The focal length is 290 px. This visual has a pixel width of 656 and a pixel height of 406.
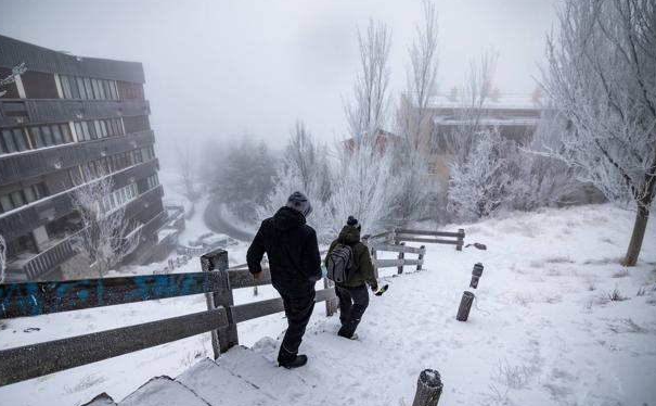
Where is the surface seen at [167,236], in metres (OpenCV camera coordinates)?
(-16.52, 3.40, 29.98)

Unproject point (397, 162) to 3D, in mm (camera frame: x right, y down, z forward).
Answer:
(4583, -2693, 19463)

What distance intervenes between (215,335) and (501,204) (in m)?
20.7

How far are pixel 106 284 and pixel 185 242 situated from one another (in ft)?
113

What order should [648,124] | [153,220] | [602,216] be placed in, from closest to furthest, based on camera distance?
[648,124] → [602,216] → [153,220]

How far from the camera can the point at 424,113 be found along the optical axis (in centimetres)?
1884

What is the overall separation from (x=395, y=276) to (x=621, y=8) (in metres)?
7.82

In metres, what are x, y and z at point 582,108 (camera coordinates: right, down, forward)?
(6.15, -2.29, 7.16)

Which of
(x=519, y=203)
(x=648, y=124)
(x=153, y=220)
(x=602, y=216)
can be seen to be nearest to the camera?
(x=648, y=124)

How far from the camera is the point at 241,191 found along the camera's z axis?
1650 inches

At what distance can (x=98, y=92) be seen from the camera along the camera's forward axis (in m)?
20.0

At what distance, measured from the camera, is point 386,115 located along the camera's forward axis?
16.3 m

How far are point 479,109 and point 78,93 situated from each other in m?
26.2

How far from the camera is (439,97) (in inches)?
1461

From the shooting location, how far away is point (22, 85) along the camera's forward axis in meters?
14.9

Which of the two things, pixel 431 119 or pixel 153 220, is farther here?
pixel 153 220

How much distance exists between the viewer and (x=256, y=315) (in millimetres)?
3422

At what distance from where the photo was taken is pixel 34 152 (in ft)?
49.8

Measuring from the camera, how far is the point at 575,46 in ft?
23.9

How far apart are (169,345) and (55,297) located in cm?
599

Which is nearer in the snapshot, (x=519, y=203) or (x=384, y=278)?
(x=384, y=278)

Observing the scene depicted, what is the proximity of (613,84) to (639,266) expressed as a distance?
194 inches

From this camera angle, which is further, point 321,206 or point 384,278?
point 321,206
